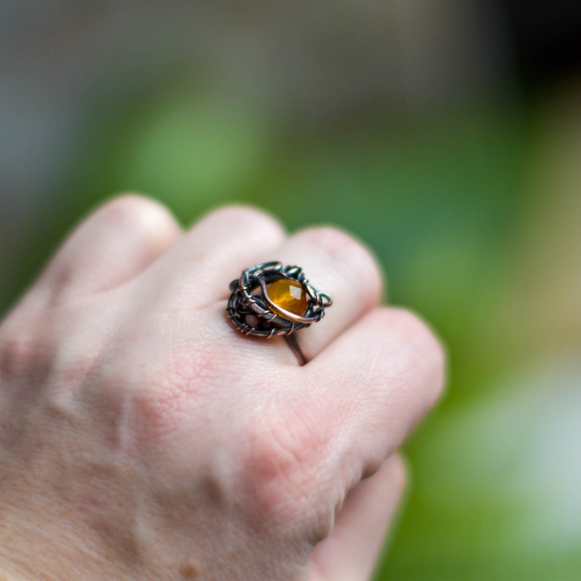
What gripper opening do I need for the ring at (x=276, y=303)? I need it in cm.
2.1 cm
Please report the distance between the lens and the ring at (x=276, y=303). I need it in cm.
Roughly 19.9 cm.
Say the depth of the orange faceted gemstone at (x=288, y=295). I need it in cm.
The orange faceted gemstone at (x=288, y=295) sits about 20.2 cm away.
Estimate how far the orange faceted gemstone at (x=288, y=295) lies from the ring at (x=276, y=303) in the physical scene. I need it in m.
I get 0.004 m.
